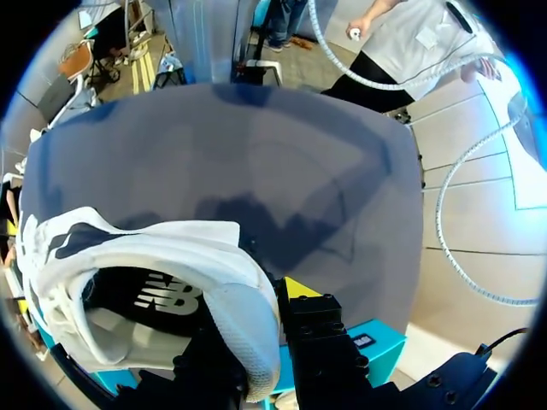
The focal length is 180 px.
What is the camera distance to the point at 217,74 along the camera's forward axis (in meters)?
0.601

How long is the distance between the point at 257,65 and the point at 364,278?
1.136 metres

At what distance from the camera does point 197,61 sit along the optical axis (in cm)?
48.7

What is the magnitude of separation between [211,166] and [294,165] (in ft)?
0.567

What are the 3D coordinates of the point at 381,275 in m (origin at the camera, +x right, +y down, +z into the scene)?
(0.309, 0.187, 0.416)

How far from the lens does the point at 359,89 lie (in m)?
0.625

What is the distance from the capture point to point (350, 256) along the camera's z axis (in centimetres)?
39.5

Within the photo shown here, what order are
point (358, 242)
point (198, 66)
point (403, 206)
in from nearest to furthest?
1. point (358, 242)
2. point (403, 206)
3. point (198, 66)

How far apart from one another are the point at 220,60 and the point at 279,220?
68.5 centimetres

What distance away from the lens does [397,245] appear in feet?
1.426

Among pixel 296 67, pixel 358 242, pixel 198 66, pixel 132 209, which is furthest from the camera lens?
pixel 296 67

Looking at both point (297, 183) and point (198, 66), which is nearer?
point (297, 183)

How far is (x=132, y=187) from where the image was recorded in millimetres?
299

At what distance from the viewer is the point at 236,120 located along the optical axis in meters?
0.356

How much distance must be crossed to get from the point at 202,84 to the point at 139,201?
0.312 m

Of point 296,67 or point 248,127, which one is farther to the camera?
point 296,67

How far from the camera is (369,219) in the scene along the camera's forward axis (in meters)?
0.413

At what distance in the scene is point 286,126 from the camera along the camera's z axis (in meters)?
0.380

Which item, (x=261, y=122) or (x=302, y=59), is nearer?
(x=261, y=122)

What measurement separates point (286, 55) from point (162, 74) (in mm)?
1178

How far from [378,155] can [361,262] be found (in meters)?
0.299

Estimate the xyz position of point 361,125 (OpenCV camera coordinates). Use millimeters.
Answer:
(257, -237, 431)

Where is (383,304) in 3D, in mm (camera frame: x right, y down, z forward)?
(339, 291, 417)
